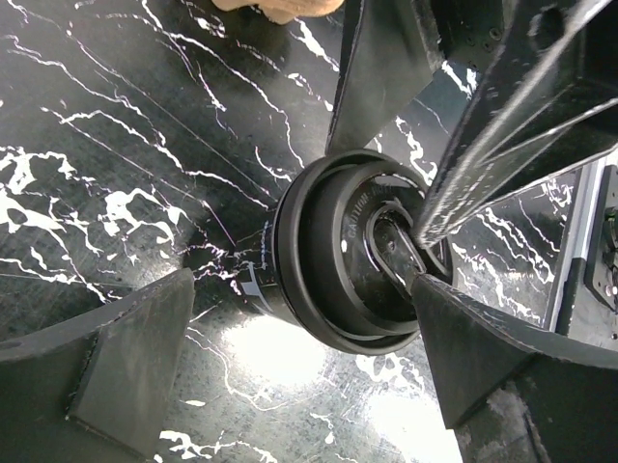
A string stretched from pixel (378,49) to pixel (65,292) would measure nineteen centimetres.
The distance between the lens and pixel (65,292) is nineteen centimetres.
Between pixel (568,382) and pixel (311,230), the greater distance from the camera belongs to pixel (311,230).
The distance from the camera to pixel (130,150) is twenty-one centimetres.
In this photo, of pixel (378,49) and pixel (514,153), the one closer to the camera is pixel (514,153).
